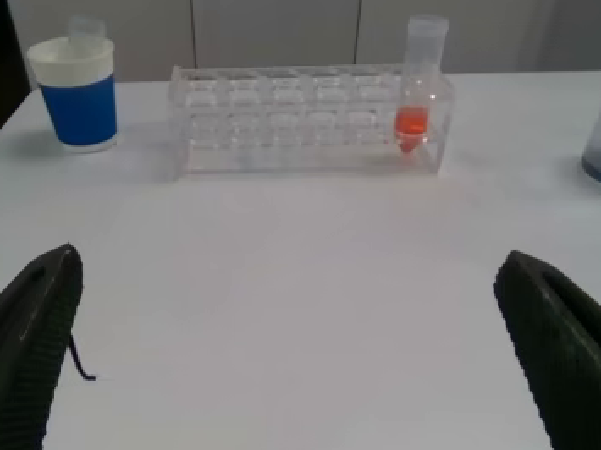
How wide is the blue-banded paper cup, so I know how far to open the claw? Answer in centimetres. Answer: approximately 6.4 cm
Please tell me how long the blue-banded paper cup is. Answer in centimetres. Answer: approximately 10.4 cm
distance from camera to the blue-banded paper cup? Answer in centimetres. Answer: approximately 47.7 cm
